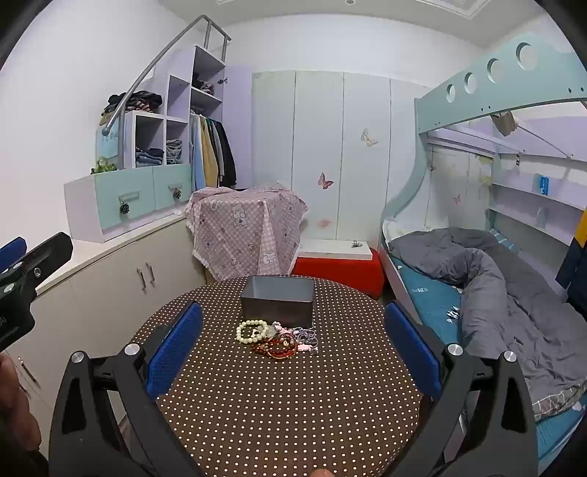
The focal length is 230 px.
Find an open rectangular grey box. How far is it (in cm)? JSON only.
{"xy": [278, 301], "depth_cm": 41.8}
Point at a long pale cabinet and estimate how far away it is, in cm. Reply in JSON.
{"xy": [121, 264], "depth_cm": 72.3}
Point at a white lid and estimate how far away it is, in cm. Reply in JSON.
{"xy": [333, 248], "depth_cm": 172.9}
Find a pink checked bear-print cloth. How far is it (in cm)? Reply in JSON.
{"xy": [242, 228], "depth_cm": 121.5}
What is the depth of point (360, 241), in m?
1.868
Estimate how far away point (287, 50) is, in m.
1.464
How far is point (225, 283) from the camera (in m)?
0.601
